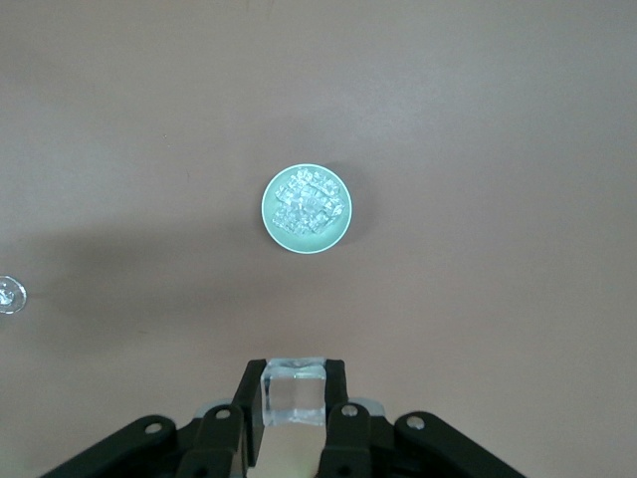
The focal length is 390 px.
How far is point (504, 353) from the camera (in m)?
0.661
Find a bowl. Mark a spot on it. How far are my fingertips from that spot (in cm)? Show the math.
Where the fingertips would meet: at (295, 380), depth ≈ 16.4 cm
Bowl: at (307, 209), depth ≈ 59.2 cm
Ahead = object depth - fingertip depth = 59.2 - 16.4 = 42.8 cm
Right of the fingertips ≈ -1.0 cm
Down from the fingertips ≈ -10.7 cm
Distance = √(ahead² + right² + down²) = √(42.8² + (-1.0)² + (-10.7)²) = 44.1 cm
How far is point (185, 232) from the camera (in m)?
0.637
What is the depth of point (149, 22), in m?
0.573
